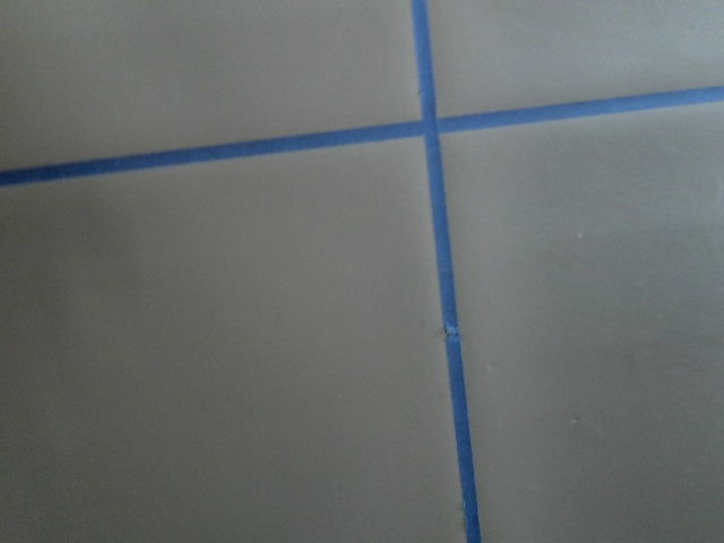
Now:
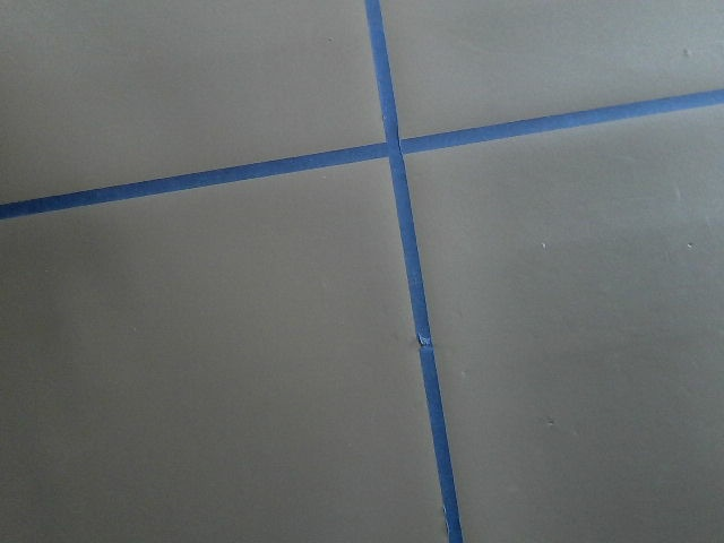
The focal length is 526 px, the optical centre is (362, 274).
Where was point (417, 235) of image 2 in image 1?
[450, 220]
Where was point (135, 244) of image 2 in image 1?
[152, 217]
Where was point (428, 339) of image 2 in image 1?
[455, 329]
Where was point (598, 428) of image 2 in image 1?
[625, 426]
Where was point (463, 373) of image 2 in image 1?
[489, 365]
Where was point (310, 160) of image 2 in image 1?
[341, 135]
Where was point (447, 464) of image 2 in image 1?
[468, 457]
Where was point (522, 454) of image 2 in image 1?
[545, 449]
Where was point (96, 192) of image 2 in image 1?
[113, 160]
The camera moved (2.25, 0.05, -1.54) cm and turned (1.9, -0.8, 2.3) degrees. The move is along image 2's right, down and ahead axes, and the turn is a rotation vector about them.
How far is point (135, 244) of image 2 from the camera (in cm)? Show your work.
Match in image 1: (152, 217)
Lens distortion: small
Corrected for the turn = (152, 217) rotated by (-1.9, 0.8, -2.3) degrees = (159, 243)
Shift in x = 159 - 135 = 24 px
Pixels from centre = 159 - 362 = -203 px
Depth = (focal length * move right - pixels from centre * move ahead) / shift = (526 * 2.25 - (-203) * (-1.54)) / 24 = (1183.5 - 312.62) / 24 = 870.88 / 24 = 36.3 cm
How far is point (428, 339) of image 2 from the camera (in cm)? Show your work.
Match in image 1: (455, 329)
Lens distortion: small
Corrected for the turn = (455, 329) rotated by (-1.9, 0.8, -2.3) degrees = (465, 343)
Shift in x = 465 - 428 = 37 px
Pixels from centre = 465 - 362 = 103 px
Depth = (focal length * move right - pixels from centre * move ahead) / shift = (526 * 2.25 - 103 * (-1.54)) / 37 = (1183.5 - (-158.62)) / 37 = 1342.12 / 37 = 36.3 cm
